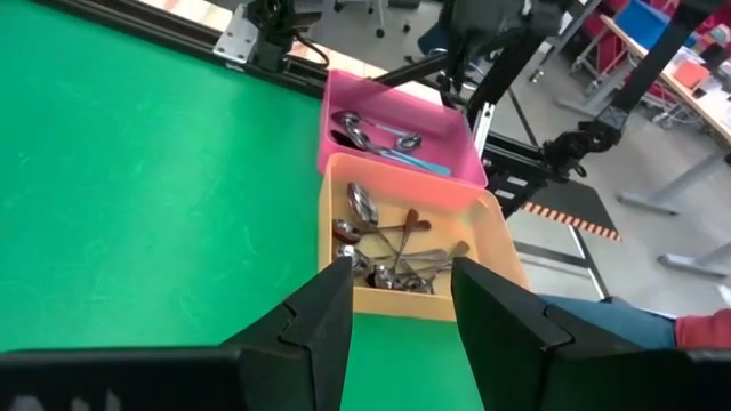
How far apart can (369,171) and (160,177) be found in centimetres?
24.5

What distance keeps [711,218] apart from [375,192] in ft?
12.55

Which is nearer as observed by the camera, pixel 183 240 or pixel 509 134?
pixel 183 240

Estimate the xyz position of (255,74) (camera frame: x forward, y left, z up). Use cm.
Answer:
(58.6, 18.1, 21.3)

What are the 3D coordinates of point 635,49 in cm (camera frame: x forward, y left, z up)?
(286.5, -208.5, 124.9)

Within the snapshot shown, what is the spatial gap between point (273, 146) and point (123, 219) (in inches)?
8.20

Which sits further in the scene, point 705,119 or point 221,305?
point 705,119

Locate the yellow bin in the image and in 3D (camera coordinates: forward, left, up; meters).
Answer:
[492, 233], at (0.515, -0.172, -0.034)

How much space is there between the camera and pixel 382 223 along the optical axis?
498mm

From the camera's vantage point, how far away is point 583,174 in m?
0.77

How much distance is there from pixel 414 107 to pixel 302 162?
0.766 feet

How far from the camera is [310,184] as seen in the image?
0.50 meters

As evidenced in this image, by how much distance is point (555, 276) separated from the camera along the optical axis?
6.088ft

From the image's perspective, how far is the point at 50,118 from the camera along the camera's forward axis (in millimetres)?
403

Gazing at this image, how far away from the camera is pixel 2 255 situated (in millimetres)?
307

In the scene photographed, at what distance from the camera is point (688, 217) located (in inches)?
114.49

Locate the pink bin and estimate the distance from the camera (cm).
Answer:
(393,94), 61.3 cm

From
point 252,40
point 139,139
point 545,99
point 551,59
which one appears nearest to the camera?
point 139,139

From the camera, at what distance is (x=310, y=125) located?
57.1cm
